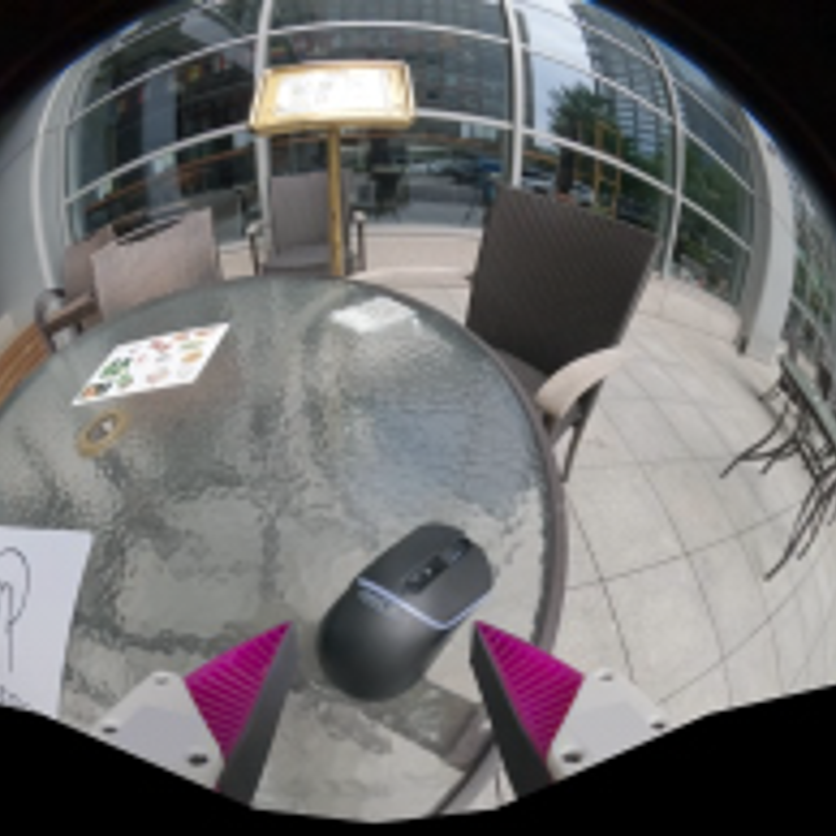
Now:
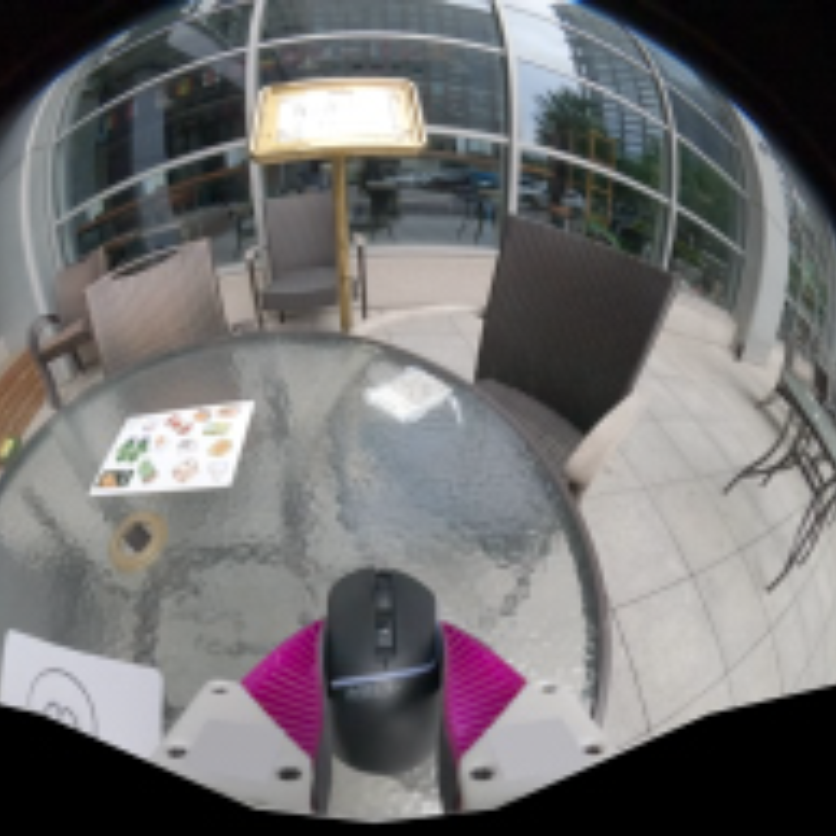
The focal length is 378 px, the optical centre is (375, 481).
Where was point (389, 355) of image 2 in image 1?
[363, 290]
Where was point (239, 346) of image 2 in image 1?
[225, 289]
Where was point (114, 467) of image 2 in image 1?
[96, 382]
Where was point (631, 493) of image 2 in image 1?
[625, 468]
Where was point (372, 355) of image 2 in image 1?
[347, 290]
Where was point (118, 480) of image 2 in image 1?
[98, 391]
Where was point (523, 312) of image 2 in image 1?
[510, 274]
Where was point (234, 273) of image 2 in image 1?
[237, 250]
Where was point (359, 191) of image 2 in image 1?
[367, 177]
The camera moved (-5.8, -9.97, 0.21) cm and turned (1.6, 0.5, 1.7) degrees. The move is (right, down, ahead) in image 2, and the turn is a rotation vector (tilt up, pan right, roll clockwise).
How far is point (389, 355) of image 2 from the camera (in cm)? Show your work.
Match in image 1: (363, 290)
Lens distortion: too large to triangulate
Depth by eye ≈ 56.1 cm
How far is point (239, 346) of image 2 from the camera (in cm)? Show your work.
Match in image 1: (225, 289)
Lens distortion: too large to triangulate
Depth by eye ≈ 60.6 cm
